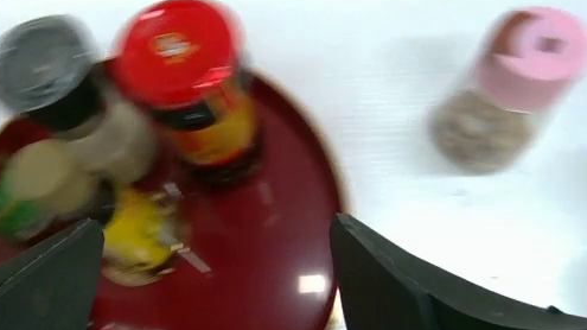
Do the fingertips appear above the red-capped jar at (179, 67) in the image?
No.
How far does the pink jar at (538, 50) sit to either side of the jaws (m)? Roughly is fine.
Seen from the wrist camera, the pink jar at (538, 50) is offset from the fingertips by 0.16 m to the right.
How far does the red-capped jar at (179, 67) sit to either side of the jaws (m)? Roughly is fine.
Seen from the wrist camera, the red-capped jar at (179, 67) is offset from the fingertips by 0.02 m to the left.
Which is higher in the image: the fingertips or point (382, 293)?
In the image, the fingertips appear higher than point (382, 293).
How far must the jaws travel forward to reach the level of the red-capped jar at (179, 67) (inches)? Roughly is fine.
Depth-wise, along the approach, the red-capped jar at (179, 67) lies in front of the fingers by 4 in.
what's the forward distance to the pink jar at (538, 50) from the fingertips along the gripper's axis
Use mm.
Depth-wise, along the approach, the pink jar at (538, 50) lies in front of the fingers by 117 mm.
